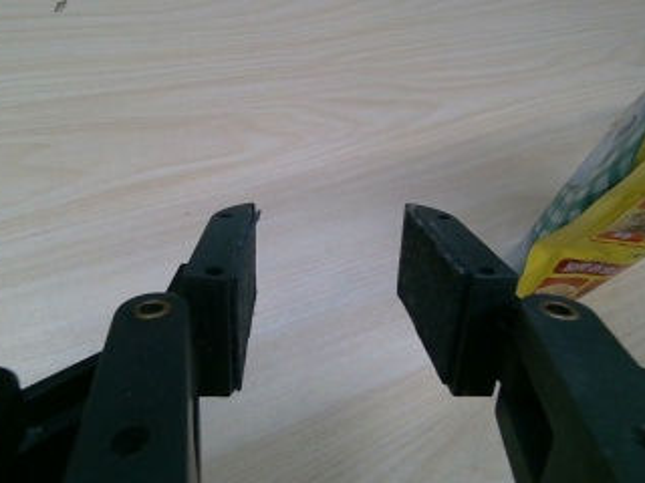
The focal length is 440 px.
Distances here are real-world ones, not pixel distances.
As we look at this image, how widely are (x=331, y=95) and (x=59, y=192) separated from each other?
15.1 centimetres

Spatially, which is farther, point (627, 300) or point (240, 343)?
point (627, 300)

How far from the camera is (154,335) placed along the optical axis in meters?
0.066

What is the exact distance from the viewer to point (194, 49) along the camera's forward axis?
0.252m

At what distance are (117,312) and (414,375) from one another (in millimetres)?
116

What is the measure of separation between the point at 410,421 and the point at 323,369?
0.033m

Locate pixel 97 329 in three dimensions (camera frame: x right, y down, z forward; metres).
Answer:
(-0.077, 0.030, 0.145)

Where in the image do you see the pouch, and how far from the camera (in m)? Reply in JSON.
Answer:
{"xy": [639, 176], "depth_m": 0.108}

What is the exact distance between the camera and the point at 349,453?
13.7 centimetres

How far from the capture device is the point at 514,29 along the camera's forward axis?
13.76 inches

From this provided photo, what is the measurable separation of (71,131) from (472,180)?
0.197m

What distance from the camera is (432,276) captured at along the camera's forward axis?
0.092 m

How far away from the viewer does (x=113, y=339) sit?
64mm

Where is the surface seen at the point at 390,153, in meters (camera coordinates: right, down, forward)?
(0.035, -0.046, 0.229)

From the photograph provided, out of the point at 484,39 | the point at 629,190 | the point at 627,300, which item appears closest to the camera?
the point at 629,190

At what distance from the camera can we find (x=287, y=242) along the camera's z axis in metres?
0.182

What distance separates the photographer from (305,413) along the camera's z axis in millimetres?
142

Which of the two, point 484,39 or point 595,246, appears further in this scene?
point 484,39
